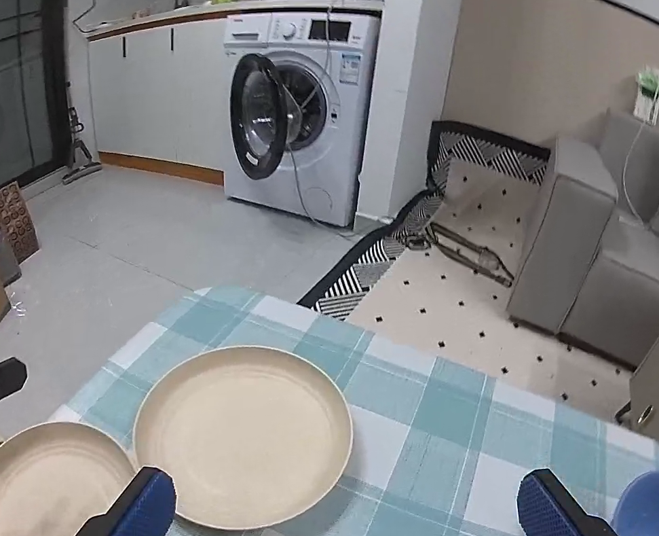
- Which of the spot at x=258, y=456 and the spot at x=347, y=0 is at the greater distance from the camera?
- The spot at x=347, y=0.
- Depth order question: does the spot at x=86, y=110 come after the spot at x=543, y=496 going away from the camera? Answer yes or no.
- Yes.
- The spot at x=336, y=22 or the spot at x=116, y=83, which one's closer?
- The spot at x=336, y=22.
- Tell me the distance from the camera to the spot at x=12, y=213.
- About 1.33 m.
- Measure the spot at x=12, y=213 to the spot at x=543, y=496, straight line.
- About 1.86 m.
